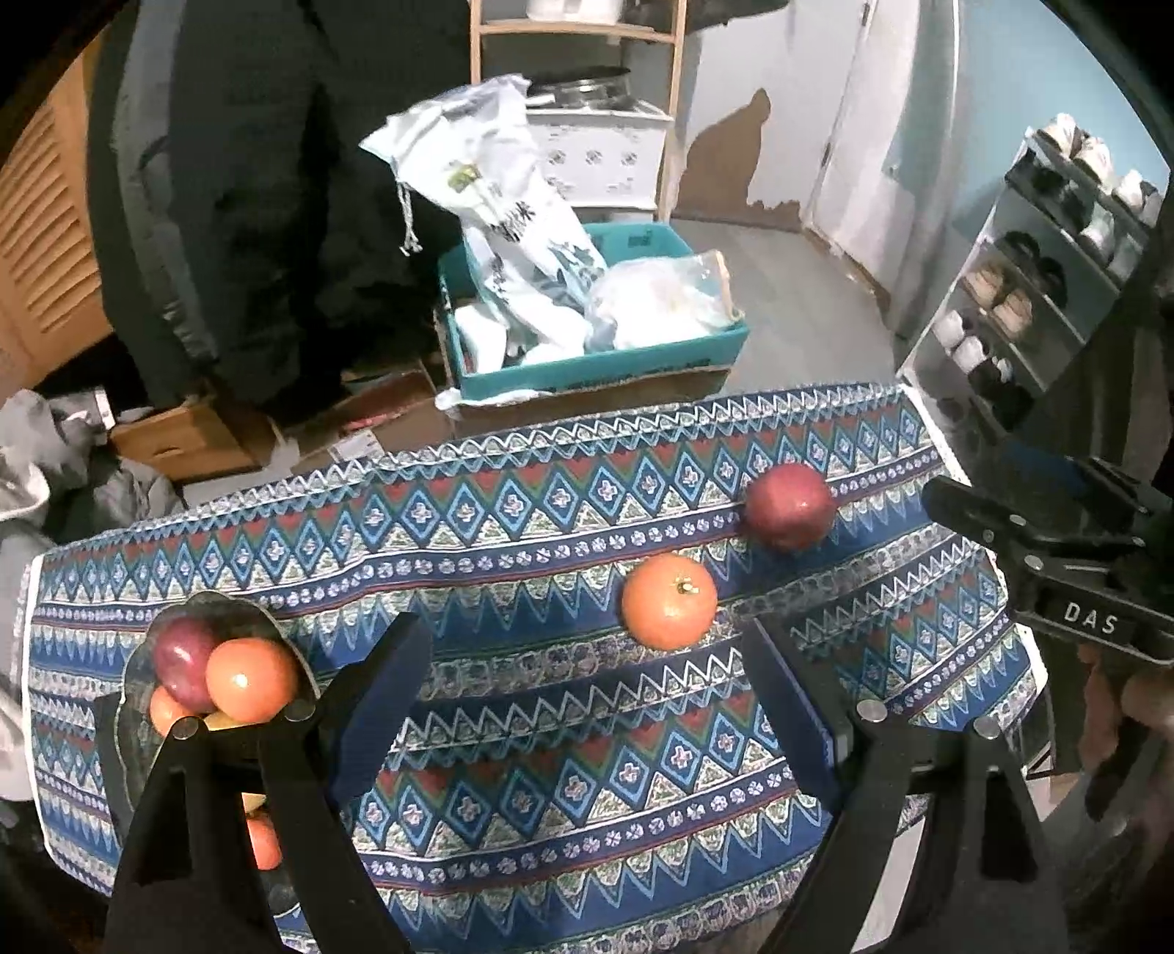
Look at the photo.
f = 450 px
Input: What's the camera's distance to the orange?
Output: The orange sits about 271 mm away.
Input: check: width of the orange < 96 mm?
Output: yes
